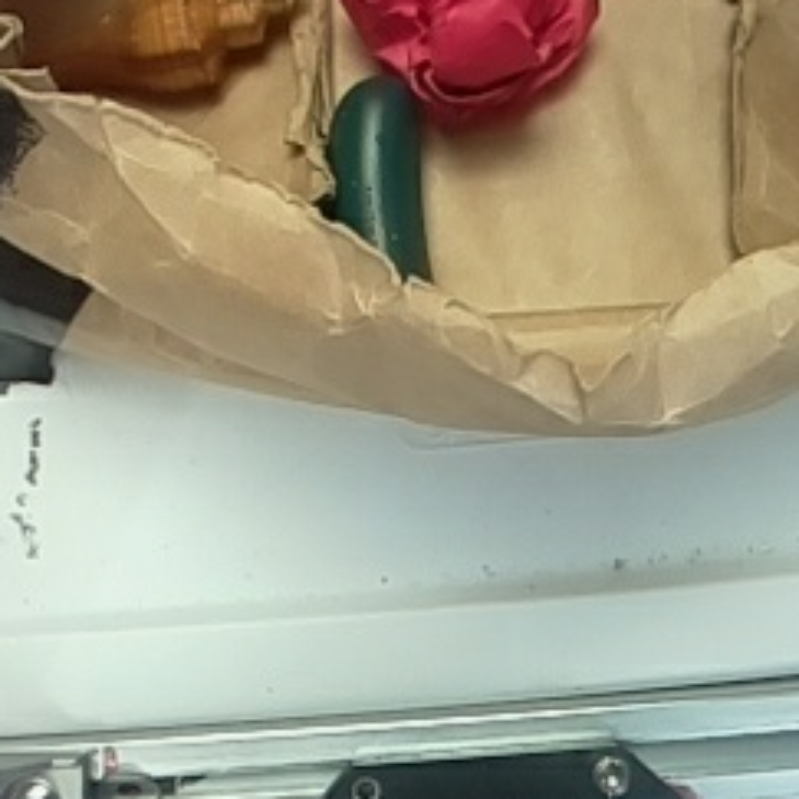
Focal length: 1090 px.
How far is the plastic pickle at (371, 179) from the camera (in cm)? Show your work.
Real size ≈ 2.1 cm
Edges: (335, 182), (424, 177)
Size in pixels = √((424 − 335)² + (182 − 177)²) = 89 px
Depth = focal length × real size / size in pixels = 1090 × 2.1 / 89 = 25.7 cm
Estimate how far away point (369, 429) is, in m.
0.268
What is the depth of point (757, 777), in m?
0.261
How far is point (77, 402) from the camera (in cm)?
27.0
